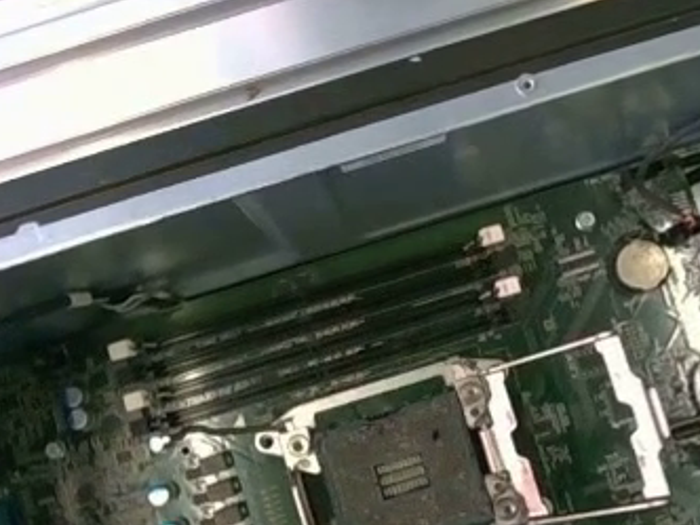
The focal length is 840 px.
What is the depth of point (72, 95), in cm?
36.2
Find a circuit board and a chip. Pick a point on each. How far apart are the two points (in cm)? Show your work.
Circuit board: pixel (119, 435), depth: about 33.0 cm
Chip: pixel (401, 471), depth: about 32.3 cm
Difference across the image: about 11.2 cm
Depth difference = 33.0 - 32.3 = 0.7 cm
Straight-line distance = sqrt(difference across the image^2 + depth difference^2) = sqrt(11.2^2 + 0.7^2) = 11.2 cm
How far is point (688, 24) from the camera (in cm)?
18.6
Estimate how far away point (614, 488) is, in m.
0.324
